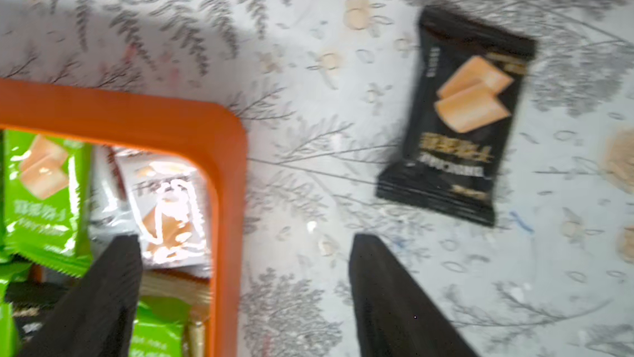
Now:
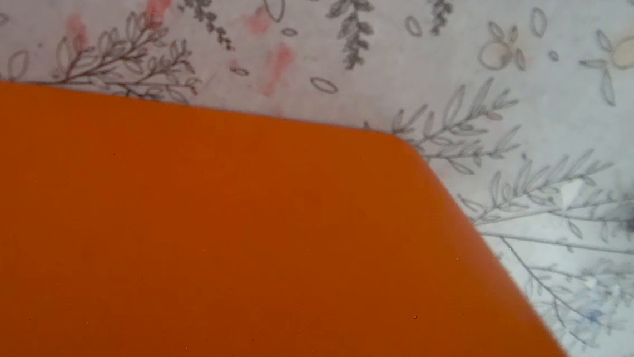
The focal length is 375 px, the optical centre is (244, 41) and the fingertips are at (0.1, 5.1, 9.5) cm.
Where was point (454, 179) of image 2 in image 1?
[266, 132]
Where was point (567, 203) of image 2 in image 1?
[337, 148]
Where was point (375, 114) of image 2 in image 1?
[219, 97]
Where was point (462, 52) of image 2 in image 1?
[249, 66]
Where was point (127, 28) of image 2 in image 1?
[119, 64]
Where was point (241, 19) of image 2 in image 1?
[158, 57]
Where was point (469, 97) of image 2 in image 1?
[259, 87]
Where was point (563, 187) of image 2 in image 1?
[330, 138]
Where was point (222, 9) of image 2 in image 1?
[151, 54]
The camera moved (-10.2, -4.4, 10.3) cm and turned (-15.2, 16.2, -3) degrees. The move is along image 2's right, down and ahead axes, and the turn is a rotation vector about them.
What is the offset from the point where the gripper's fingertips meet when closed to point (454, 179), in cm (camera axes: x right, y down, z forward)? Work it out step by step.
In image 1: (266, 132)
Lens distortion: small
Without the rotation = (266, 132) rotated by (15.2, -16.2, 3) degrees = (157, 29)
Disparity in x = 157 − 454 = -297 px
Pixels from centre = 157 − 244 = -87 px
Depth = (focal length × move right − pixels from centre × move ahead) / disparity = (375 × (-10.2) − (-87) × 10.3) / (-297) = (-3825 − (-896.1)) / (-297) = -2928.9 / (-297) = 9.9 cm
Right of the camera ≈ 5.5 cm
Down from the camera ≈ 3.4 cm
Offset = (right, down, depth) − fingertips = (5.5, 3.4, 9.9) − (0.1, 5.1, 9.5) = (5.4, -1.7, 0.4) cm
Is that point where the fingertips would close? no
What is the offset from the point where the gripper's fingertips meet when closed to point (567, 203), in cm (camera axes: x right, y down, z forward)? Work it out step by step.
In image 1: (337, 148)
Lens distortion: small
Without the rotation = (337, 148) rotated by (15.2, -16.2, 3) degrees = (224, 45)
Disparity in x = 224 − 567 = -343 px
Pixels from centre = 224 − 244 = -20 px
Depth = (focal length × move right − pixels from centre × move ahead) / disparity = (375 × (-10.2) − (-20) × 10.3) / (-343) = (-3825 − (-206)) / (-343) = -3619 / (-343) = 10.6 cm
Right of the camera ≈ 9.2 cm
Down from the camera ≈ 4.2 cm
Offset = (right, down, depth) − fingertips = (9.2, 4.2, 10.6) − (0.1, 5.1, 9.5) = (9.1, -0.9, 1.1) cm
Is that point where the fingertips would close? no
